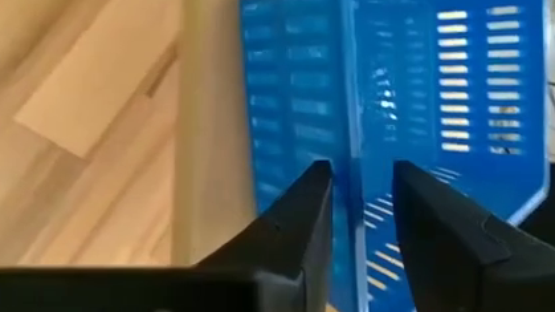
Question: How much should the hand move in the plane normal to the approach direction to point right at the blue basket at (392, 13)? (in millimetres)
Answer: 21 right, 23 up

Question: How far ahead of the fingertips is the blue basket, measured along the gripper's pointing direction? (in millimetres)
Answer: 115

